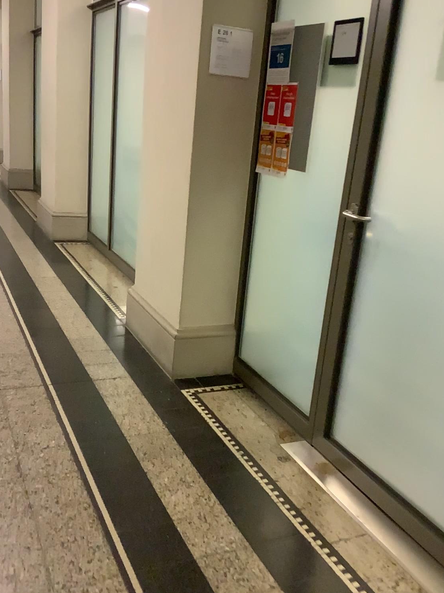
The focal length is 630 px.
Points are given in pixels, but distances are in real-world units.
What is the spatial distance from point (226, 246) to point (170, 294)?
0.40 metres

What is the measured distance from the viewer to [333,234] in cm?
254

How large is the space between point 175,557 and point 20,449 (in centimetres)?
87

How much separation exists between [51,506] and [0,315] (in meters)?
2.12

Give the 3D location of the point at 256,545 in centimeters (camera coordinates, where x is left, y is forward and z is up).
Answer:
(-11, 208, -82)

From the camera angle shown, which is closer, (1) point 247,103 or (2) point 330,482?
(2) point 330,482

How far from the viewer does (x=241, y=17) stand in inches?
116

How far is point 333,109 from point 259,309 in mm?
1132

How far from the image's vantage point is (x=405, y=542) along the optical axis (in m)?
2.15

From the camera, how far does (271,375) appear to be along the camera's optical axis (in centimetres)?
314

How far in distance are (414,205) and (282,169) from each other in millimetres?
919

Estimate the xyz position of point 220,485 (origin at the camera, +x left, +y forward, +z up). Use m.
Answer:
(0.01, 2.40, -0.72)

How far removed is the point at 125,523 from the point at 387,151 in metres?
1.60

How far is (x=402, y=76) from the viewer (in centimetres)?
221

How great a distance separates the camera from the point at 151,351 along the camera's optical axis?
354cm

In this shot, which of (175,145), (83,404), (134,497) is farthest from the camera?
(175,145)

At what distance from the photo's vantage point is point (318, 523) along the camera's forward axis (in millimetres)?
2218

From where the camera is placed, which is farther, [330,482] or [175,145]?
[175,145]

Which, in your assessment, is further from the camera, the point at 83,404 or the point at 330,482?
the point at 83,404

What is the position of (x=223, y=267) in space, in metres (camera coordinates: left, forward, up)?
(-0.01, 3.32, 0.15)

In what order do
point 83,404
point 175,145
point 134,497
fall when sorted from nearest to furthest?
point 134,497 → point 83,404 → point 175,145

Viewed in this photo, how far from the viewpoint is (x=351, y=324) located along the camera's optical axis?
2.55 meters

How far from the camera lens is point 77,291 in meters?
4.69
